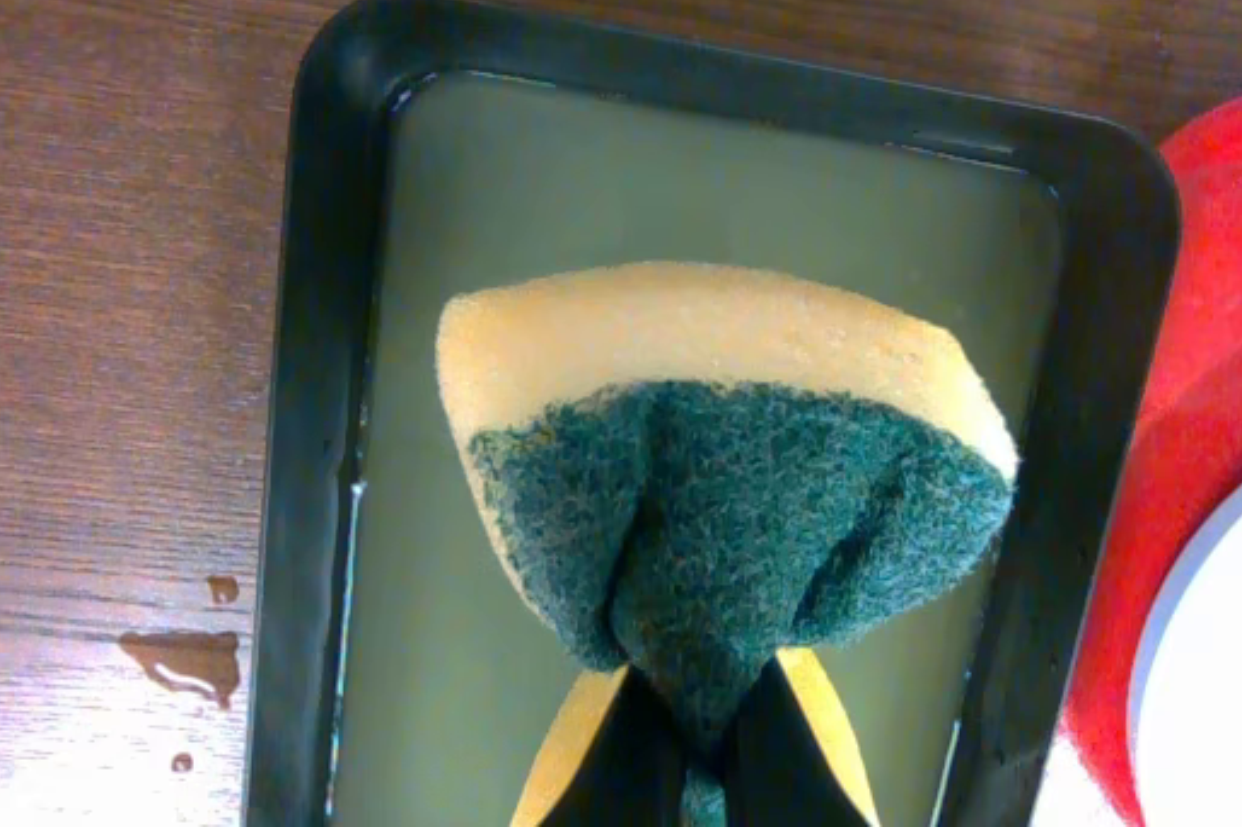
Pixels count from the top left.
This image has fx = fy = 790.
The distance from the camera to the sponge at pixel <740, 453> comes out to seven centimetres.
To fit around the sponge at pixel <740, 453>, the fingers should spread four centimetres.
